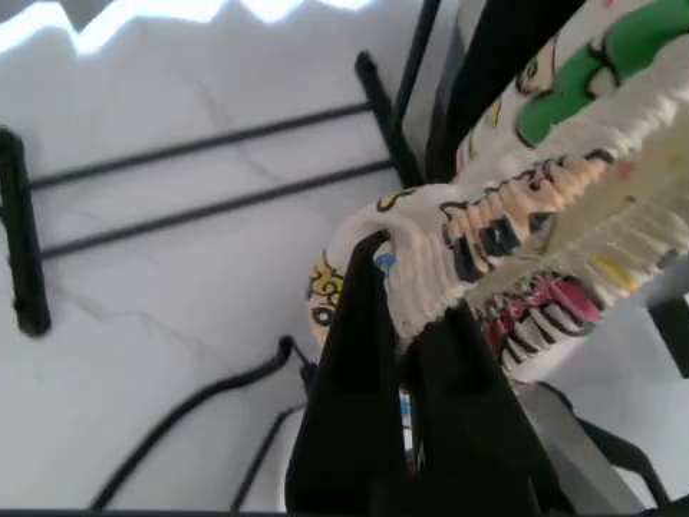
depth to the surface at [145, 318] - 80.0 cm
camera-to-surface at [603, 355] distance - 86.8 cm
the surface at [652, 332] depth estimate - 88.5 cm
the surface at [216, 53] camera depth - 98.3 cm
